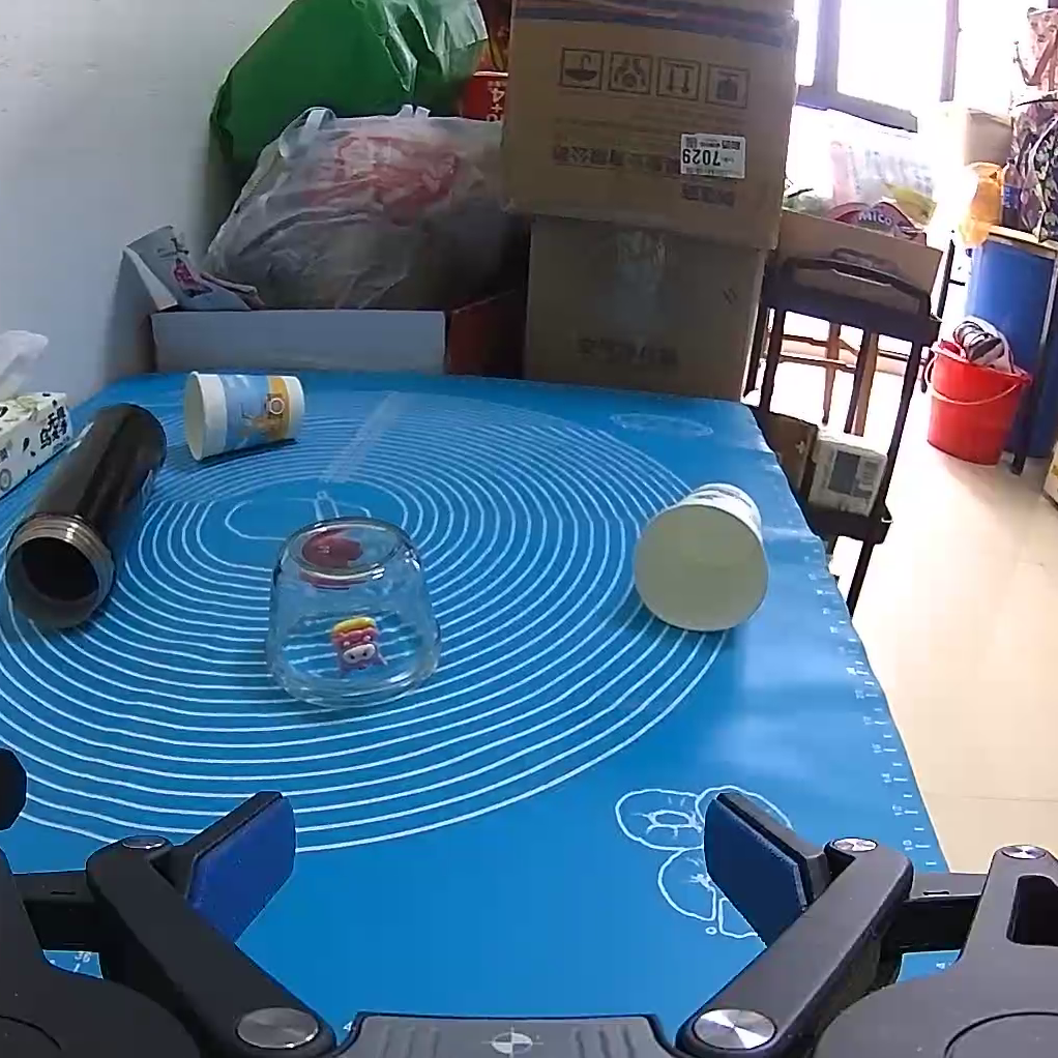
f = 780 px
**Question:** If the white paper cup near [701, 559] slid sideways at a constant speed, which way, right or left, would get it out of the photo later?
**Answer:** Left.

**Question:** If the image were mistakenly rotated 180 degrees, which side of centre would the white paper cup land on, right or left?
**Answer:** Left.

